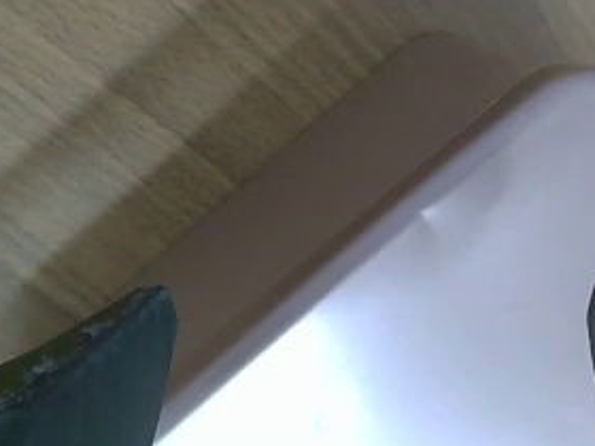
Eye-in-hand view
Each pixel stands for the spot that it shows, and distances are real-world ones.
The straight-line distance between pixel x=296, y=238 and pixel x=300, y=226 is 0.3 inches.
The straight-line distance between pixel x=228, y=255 and pixel x=572, y=359 is 3.3 inches.
The straight-line distance between pixel x=90, y=374 and pixel x=24, y=226 is 4.8 inches.
